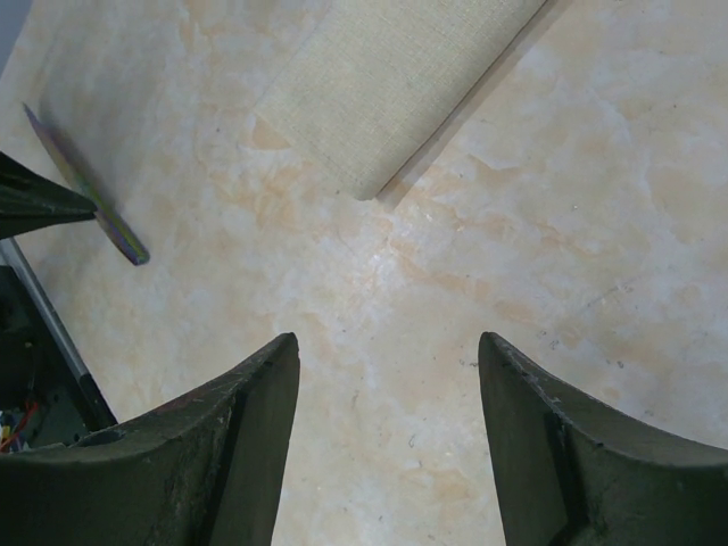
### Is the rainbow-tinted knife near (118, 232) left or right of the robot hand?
Left

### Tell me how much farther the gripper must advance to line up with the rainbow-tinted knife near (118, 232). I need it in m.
0.182 m

